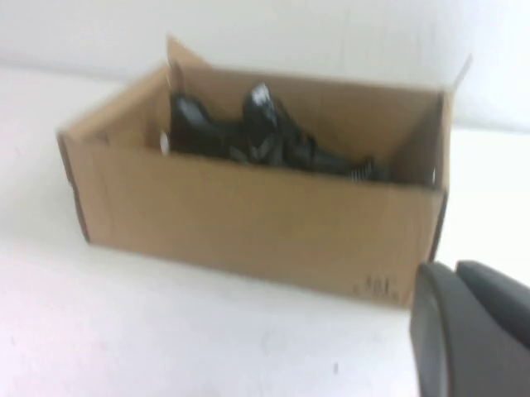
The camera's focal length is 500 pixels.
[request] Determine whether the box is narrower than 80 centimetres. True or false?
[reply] True
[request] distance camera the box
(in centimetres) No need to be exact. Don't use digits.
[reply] Forty centimetres
